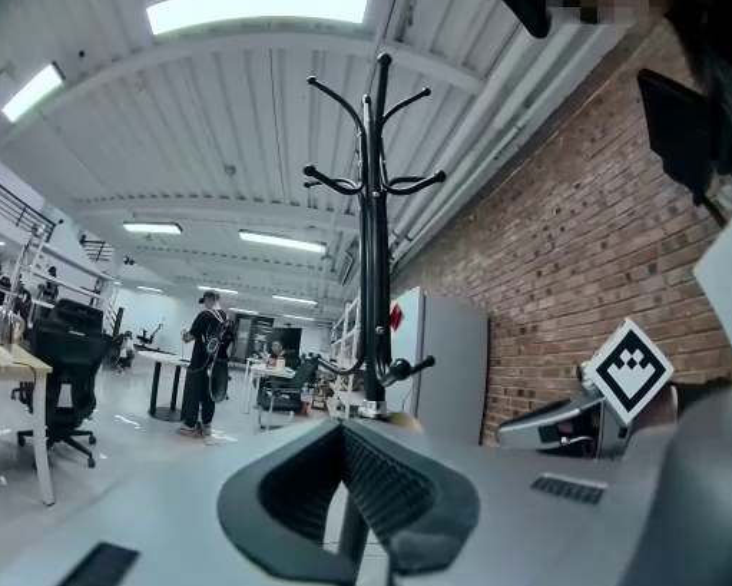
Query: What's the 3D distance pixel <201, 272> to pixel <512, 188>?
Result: 5.23 m
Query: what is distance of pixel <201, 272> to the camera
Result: 3.90 m
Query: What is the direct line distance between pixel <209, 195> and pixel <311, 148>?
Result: 1.59 m
